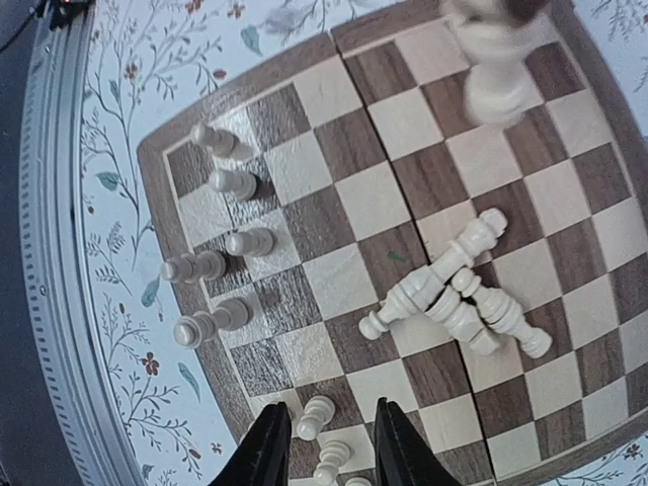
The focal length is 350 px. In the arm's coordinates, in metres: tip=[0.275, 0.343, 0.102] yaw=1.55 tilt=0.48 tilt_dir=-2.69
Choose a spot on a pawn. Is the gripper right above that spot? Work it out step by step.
Pawn: at (255, 242)
Where the gripper would land: (363, 343)
Gap right in the picture ≈ -0.050 m
Gap up in the picture ≈ 0.051 m
Picture right, in the arm's axes = (cos(yaw), sin(yaw)) = (cos(1.55), sin(1.55)) = (0.021, 1.000)
Picture up, in the arm's axes = (-sin(yaw), cos(yaw)) = (-1.000, 0.021)
Move = gap right × picture right + gap up × picture up = -0.050 × (0.021, 1.000) + 0.051 × (-1.000, 0.021) = (-0.052, -0.049) m
Goal = tip + move = (0.275, 0.343) + (-0.052, -0.049) = (0.223, 0.294) m
Distance to move = √((-0.052)² + (-0.049)²) = 0.071 m
Lined up (within 0.02 m)? 0.071 ≥ 0.02, so no
